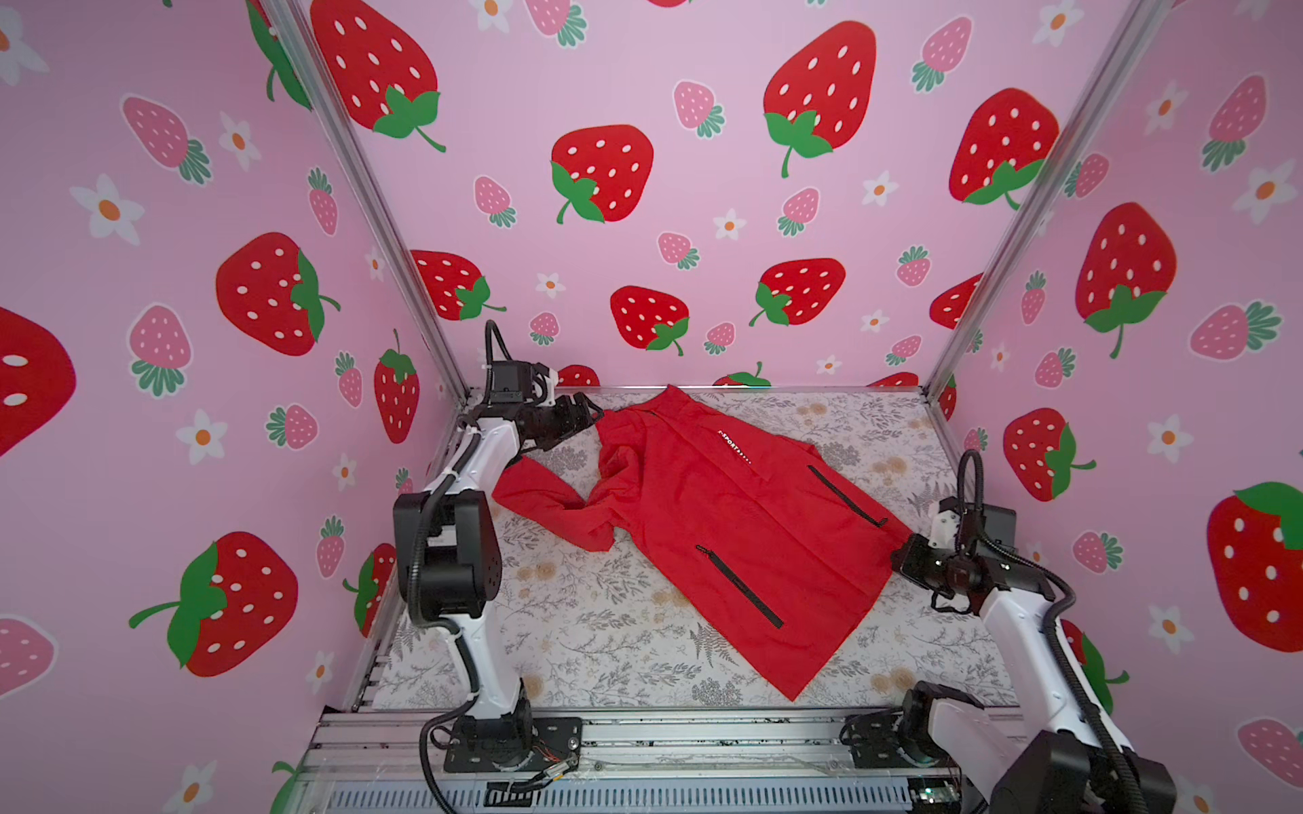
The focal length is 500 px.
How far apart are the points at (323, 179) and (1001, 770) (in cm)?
119.0
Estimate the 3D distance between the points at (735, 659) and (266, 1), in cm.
117.5
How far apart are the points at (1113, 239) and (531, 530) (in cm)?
109.9
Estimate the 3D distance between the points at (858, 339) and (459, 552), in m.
0.986
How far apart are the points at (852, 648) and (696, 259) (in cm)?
78.6
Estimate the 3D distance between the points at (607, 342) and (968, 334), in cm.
82.8
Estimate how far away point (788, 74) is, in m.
0.770
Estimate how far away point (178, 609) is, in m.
0.553
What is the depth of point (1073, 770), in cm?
39.3
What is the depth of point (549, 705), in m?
0.791
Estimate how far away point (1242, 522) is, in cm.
58.4
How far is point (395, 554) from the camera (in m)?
0.521
